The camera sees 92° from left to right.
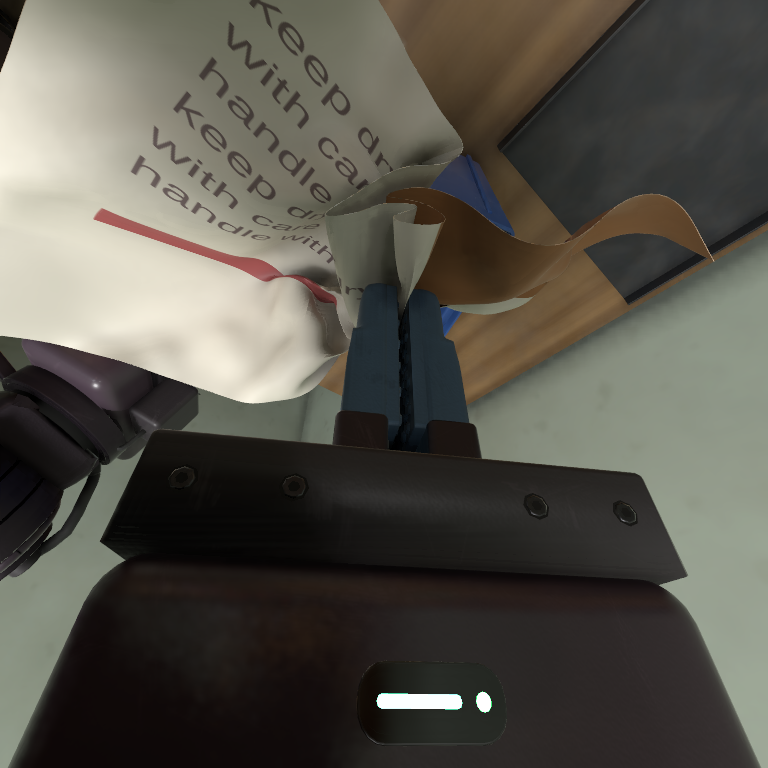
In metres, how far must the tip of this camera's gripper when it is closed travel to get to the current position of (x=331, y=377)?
0.432

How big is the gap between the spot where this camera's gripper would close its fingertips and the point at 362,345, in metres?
0.037

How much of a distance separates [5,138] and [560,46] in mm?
340

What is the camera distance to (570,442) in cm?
45.4

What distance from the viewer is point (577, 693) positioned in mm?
50

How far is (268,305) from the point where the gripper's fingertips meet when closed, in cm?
6.1

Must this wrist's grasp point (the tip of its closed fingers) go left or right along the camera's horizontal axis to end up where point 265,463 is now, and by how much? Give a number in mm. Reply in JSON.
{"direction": "left", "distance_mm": 23}

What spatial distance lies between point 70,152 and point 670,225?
162 millimetres

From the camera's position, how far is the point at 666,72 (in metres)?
0.280

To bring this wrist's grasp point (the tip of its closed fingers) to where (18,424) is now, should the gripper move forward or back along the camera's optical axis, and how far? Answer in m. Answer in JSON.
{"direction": "forward", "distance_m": 0.057}

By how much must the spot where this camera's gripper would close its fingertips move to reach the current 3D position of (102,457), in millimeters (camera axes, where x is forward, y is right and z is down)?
(90, -170, 63)

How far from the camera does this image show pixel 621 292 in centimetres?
43.2

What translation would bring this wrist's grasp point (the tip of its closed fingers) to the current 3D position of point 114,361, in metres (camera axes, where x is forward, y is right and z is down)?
(0.070, -0.149, 0.007)

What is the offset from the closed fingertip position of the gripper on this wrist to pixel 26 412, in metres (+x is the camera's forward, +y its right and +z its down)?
(0.058, -0.184, 0.033)

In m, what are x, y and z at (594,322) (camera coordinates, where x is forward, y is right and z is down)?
(0.469, 0.267, -0.078)

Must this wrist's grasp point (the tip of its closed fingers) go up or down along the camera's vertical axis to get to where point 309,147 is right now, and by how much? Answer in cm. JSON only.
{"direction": "up", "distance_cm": 5.0}

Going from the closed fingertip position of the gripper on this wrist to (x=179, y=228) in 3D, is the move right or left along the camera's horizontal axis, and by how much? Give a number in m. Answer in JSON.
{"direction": "left", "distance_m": 0.070}

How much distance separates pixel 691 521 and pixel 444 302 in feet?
1.192

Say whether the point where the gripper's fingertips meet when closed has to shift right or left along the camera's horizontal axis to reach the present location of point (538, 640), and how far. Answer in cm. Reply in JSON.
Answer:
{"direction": "right", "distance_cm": 1.9}

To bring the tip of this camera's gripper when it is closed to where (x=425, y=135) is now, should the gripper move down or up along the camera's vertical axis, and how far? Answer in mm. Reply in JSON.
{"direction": "up", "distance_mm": 45}
